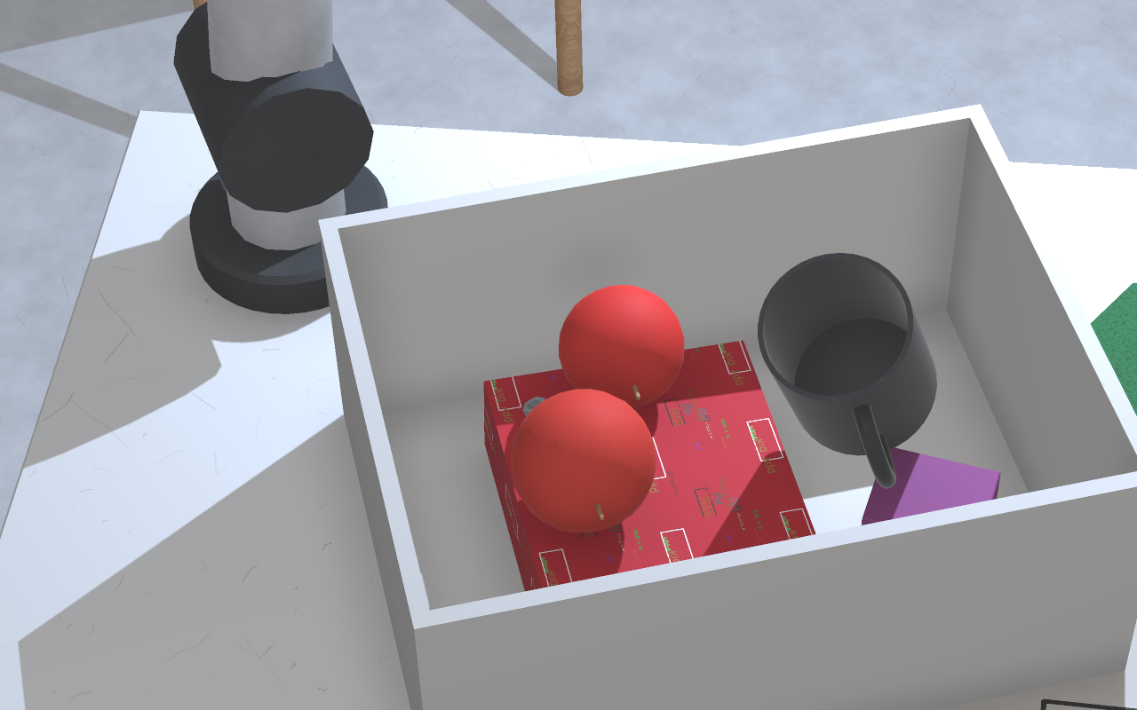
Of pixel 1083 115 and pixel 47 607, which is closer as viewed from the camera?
pixel 47 607

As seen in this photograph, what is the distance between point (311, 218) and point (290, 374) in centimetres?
10.0

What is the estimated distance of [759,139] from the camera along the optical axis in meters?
2.817

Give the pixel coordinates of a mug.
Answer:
[846, 351]

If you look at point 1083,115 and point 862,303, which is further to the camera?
point 1083,115

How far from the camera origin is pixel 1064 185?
1.754 metres

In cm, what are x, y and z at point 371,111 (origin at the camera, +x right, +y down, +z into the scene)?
(-21.5, -26.7, 286.2)

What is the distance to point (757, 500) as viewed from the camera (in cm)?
149.8

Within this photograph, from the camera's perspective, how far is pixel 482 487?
1.584 metres

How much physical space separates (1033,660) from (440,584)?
0.346 meters

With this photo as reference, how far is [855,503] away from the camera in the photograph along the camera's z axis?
1569 mm

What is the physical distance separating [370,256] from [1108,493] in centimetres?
44.8

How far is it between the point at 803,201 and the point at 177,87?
1459 mm

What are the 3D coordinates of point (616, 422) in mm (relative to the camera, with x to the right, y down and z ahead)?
(26, 37, 1434)

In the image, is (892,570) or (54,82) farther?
(54,82)

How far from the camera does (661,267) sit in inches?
62.39

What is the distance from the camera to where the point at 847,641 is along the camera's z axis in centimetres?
140.1

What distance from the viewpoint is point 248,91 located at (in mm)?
1572
